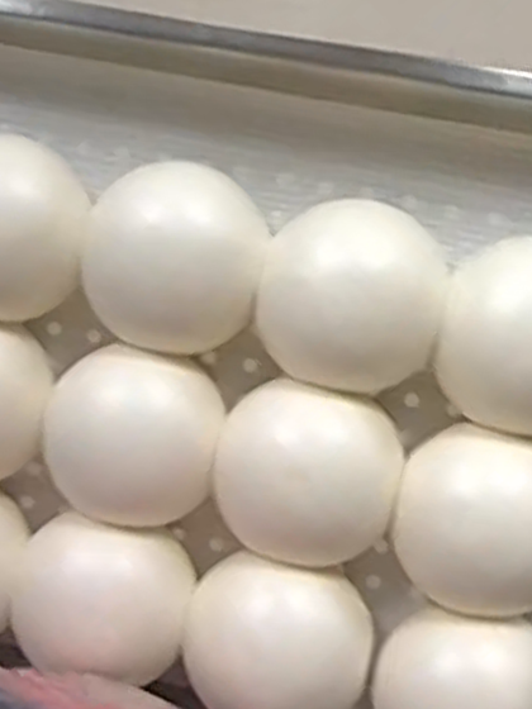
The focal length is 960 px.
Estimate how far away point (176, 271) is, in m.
0.486
